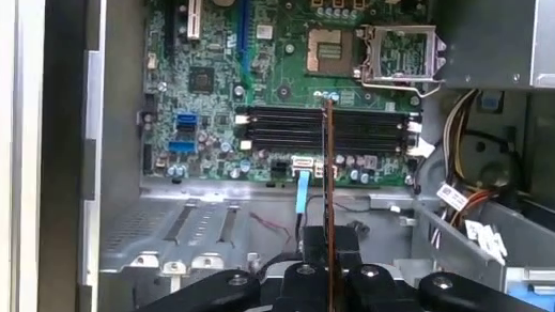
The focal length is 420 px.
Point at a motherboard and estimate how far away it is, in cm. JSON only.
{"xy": [277, 16], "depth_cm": 36.9}
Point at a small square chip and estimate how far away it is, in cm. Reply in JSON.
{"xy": [201, 76], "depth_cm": 36.5}
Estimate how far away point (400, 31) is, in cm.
36.5
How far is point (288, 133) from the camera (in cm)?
37.0
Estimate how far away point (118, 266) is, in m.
0.23
